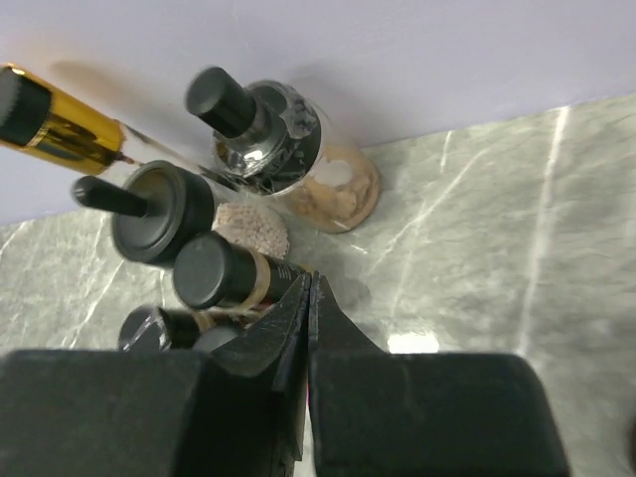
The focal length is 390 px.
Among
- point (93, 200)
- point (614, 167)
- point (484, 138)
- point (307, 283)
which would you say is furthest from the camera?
point (484, 138)

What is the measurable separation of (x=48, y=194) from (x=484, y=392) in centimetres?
49.2

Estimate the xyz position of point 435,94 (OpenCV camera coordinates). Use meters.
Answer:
(0.067, -0.085, 0.234)

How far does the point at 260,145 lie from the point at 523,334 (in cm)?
17.8

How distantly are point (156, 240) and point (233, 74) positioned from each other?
10.4 cm

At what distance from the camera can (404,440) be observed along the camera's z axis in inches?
1.19

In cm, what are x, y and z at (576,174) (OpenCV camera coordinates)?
(14.7, -3.6, 22.7)

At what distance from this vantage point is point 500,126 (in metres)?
0.253

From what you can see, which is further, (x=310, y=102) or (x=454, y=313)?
(x=454, y=313)

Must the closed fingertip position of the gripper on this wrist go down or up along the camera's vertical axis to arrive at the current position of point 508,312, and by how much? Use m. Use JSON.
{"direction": "down", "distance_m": 0.026}

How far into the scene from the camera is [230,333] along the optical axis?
0.184 meters

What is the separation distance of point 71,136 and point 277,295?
15.0cm

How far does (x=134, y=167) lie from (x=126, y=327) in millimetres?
107

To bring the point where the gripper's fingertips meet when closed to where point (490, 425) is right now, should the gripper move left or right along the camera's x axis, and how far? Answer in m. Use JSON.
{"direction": "right", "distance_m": 0.018}

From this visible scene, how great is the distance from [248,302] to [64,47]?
169 mm

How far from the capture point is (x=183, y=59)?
0.212 metres

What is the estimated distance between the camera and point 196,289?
0.199 metres

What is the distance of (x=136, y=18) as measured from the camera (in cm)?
18.6

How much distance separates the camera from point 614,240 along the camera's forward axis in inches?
8.32

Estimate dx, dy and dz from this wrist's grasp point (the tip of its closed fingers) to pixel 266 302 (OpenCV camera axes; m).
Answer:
(-0.029, 0.021, 0.082)

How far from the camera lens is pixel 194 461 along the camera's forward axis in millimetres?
32

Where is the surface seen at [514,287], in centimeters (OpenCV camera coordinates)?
(11.1, 3.0, 22.9)

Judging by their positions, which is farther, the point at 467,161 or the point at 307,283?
the point at 467,161

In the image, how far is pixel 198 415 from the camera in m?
0.033

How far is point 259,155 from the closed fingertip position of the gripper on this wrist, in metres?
0.078

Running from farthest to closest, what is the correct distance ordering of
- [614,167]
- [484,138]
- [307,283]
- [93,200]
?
1. [484,138]
2. [614,167]
3. [93,200]
4. [307,283]
